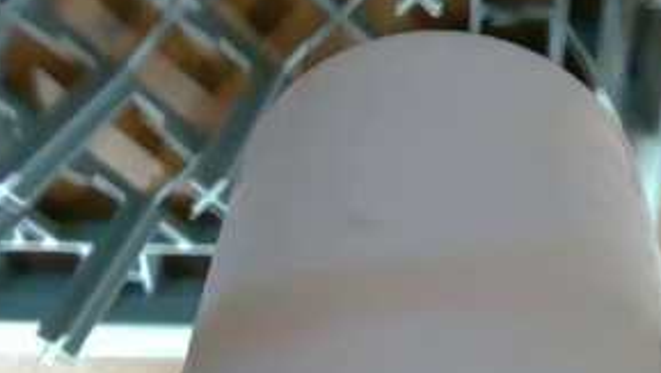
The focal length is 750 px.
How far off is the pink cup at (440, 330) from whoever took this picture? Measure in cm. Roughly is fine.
It's 7 cm away.

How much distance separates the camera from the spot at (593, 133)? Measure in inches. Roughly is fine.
Roughly 4 in.

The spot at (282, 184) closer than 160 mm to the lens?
yes

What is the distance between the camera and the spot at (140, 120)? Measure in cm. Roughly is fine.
The spot at (140, 120) sits about 29 cm away.

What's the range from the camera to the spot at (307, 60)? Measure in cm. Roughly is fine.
Roughly 26 cm from the viewpoint.

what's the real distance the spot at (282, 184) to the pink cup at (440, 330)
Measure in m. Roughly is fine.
Looks like 0.03 m.

